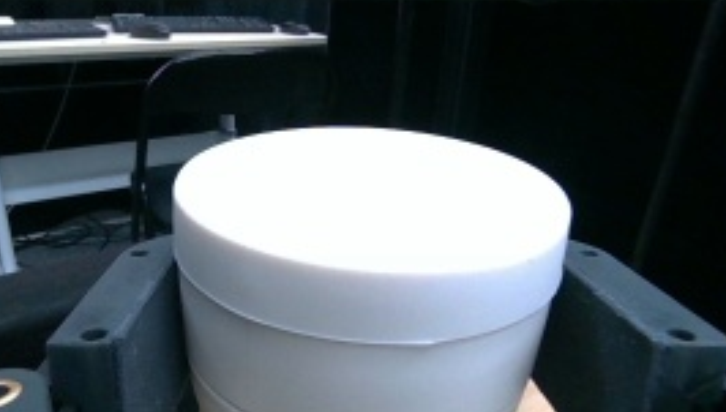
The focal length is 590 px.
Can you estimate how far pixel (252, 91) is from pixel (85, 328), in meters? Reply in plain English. About 1.078 metres apart.
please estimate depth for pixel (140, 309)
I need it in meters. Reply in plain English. Close to 0.075 metres.
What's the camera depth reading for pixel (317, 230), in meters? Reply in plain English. About 0.074 metres from the camera.
